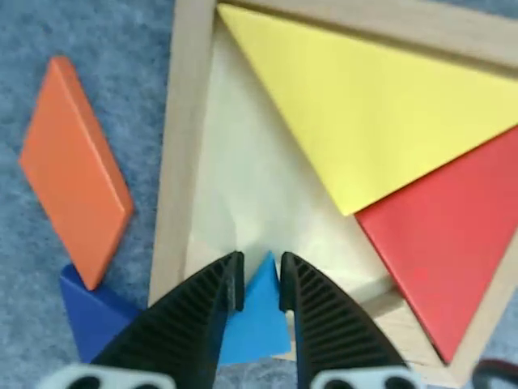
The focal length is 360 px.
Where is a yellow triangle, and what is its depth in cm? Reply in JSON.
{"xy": [378, 115], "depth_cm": 10.1}
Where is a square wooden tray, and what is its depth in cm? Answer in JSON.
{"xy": [193, 234], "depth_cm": 12.4}
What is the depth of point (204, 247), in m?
0.125
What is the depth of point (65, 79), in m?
0.102
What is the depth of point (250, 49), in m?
0.097
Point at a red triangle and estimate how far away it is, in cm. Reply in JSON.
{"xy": [441, 232], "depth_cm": 11.3}
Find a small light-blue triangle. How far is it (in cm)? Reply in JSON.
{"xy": [256, 334], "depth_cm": 12.0}
